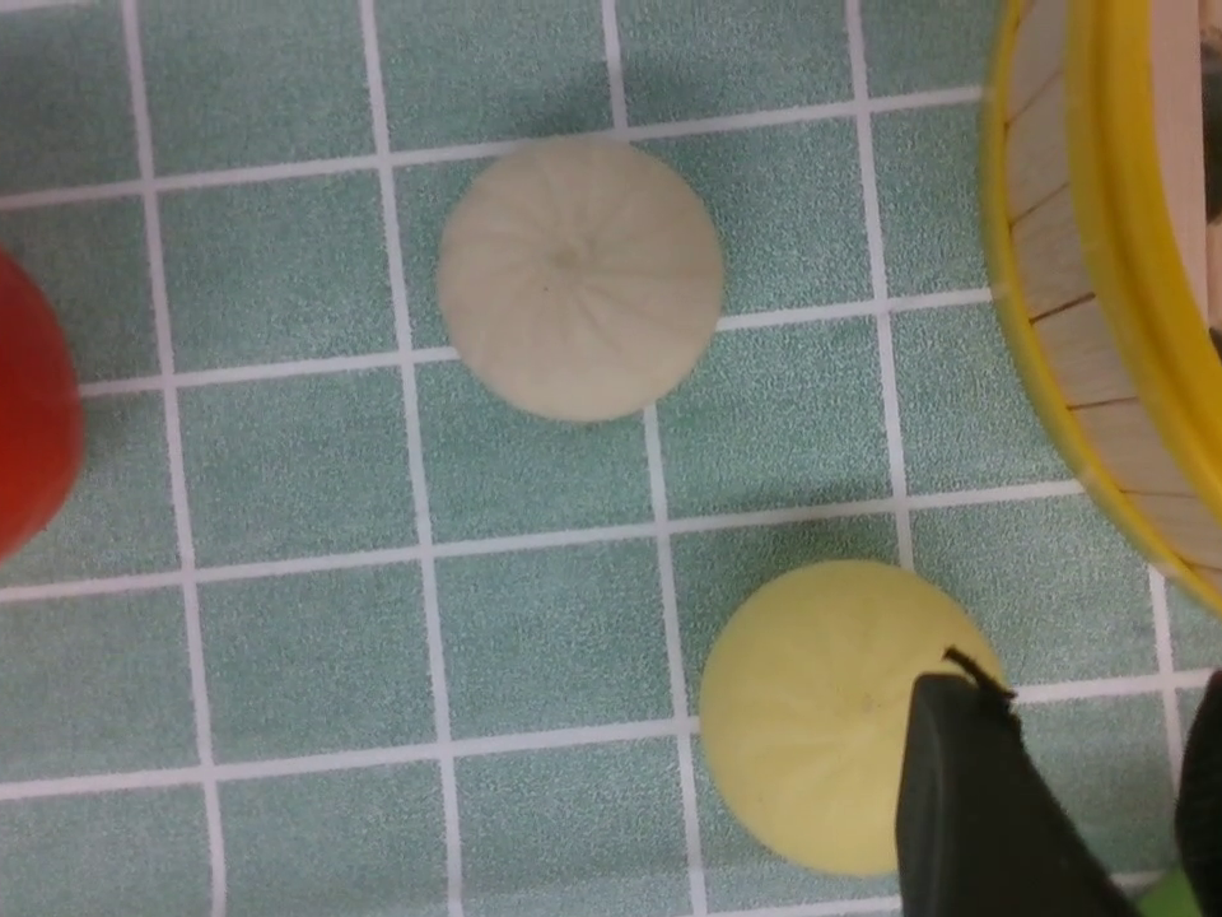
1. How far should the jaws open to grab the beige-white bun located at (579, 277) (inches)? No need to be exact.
2 in
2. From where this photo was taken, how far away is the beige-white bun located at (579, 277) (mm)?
That's 190 mm.
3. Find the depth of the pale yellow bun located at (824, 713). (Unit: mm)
Depth: 187 mm.
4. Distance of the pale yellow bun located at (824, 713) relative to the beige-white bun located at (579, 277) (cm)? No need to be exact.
Roughly 8 cm in a straight line.
